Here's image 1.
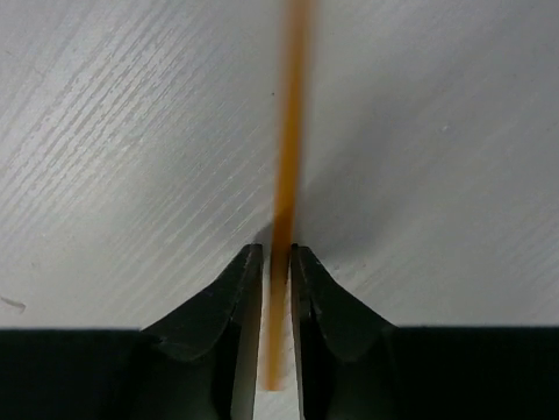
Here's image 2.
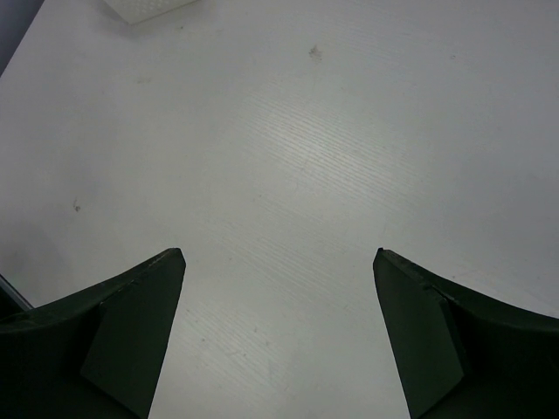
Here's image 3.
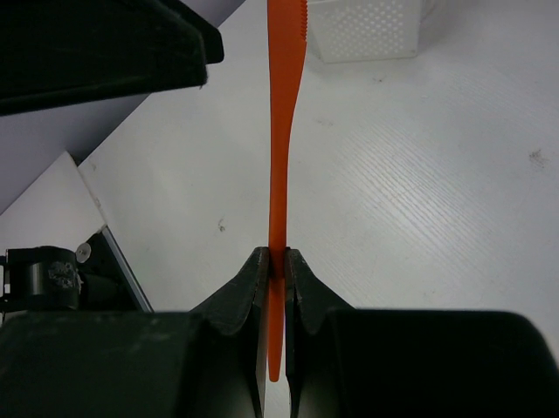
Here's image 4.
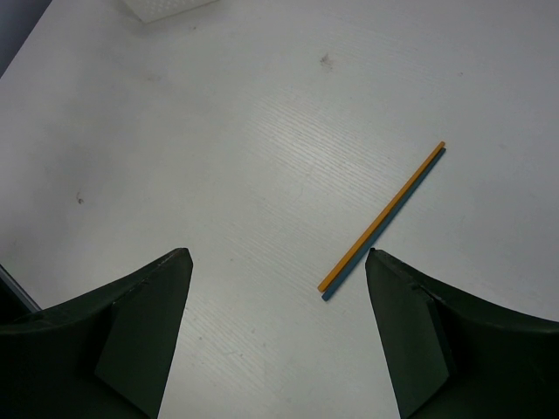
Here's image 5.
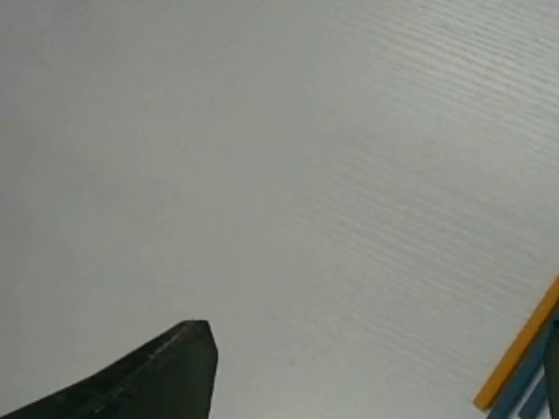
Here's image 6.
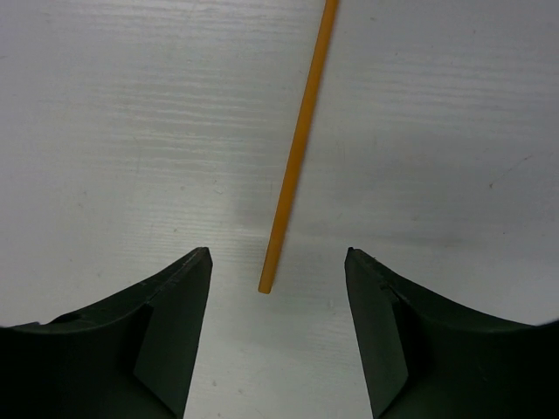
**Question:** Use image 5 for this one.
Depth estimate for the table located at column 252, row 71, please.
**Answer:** 405 mm

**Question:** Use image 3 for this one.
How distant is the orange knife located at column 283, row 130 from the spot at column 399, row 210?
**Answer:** 279 mm

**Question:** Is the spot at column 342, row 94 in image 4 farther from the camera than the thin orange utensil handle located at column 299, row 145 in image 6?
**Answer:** yep

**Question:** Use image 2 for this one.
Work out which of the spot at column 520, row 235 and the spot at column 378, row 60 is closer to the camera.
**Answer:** the spot at column 520, row 235

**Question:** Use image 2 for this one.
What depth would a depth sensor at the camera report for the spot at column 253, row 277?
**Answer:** 353 mm

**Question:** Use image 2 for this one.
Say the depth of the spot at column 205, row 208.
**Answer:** 386 mm

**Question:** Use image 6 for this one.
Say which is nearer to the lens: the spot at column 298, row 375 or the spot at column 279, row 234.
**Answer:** the spot at column 279, row 234

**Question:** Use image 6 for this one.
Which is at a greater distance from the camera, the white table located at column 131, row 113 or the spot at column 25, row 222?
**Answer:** the spot at column 25, row 222

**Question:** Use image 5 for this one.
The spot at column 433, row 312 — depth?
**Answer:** 333 mm

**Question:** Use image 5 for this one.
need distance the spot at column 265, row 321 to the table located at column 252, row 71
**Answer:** 134 mm

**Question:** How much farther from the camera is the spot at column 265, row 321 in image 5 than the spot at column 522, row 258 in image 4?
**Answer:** 86 mm

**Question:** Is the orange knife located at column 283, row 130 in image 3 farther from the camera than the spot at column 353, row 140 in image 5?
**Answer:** nope

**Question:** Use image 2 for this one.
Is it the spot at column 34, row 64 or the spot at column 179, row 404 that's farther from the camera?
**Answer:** the spot at column 34, row 64

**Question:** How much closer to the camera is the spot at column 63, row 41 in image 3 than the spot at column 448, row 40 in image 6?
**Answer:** 62 mm

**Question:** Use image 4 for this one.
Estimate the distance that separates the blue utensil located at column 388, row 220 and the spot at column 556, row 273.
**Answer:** 140 mm

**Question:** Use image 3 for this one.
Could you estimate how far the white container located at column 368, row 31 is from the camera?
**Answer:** 392 mm

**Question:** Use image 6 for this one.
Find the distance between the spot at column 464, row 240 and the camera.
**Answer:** 166 mm

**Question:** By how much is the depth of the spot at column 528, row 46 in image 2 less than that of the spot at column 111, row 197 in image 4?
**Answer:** 121 mm

